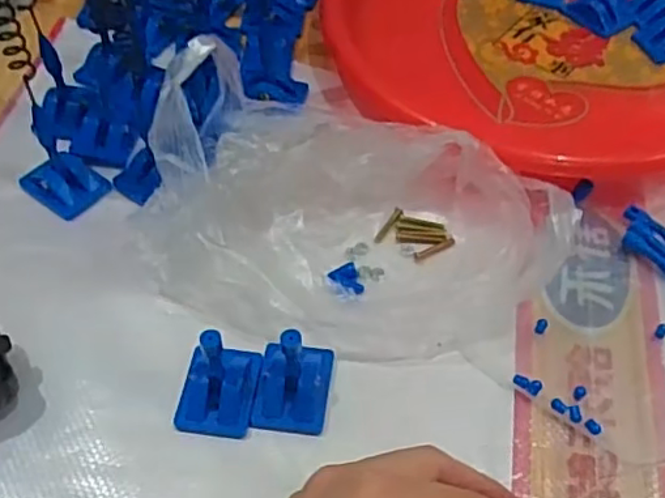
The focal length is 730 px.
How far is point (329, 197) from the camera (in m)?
0.327
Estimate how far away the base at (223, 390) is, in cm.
33.4
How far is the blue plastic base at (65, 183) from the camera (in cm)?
42.1
